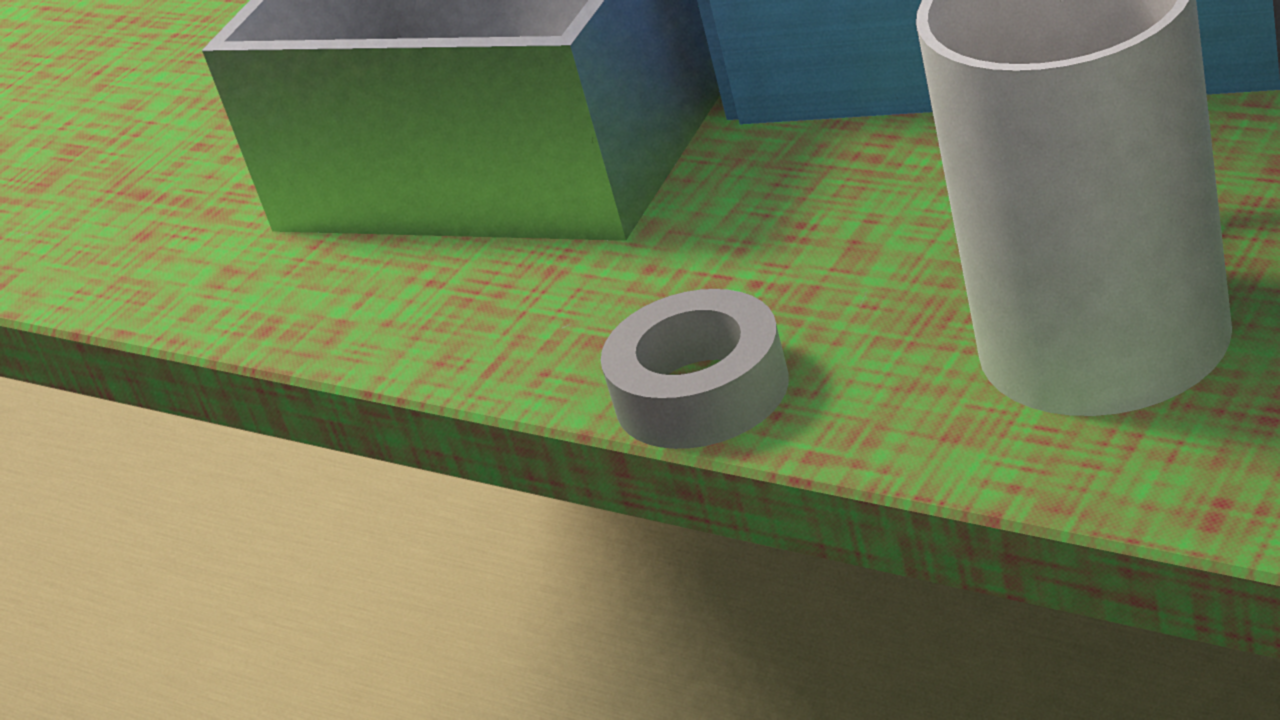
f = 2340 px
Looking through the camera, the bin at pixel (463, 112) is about 0.773 m away.
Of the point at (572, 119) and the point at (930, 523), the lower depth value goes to the point at (930, 523).
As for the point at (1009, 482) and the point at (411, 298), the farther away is the point at (411, 298).
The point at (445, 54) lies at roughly 0.761 m from the camera.
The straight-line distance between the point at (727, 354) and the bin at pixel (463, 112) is 0.132 m.
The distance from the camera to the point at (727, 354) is 0.711 m.
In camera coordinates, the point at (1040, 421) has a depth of 0.654 m.
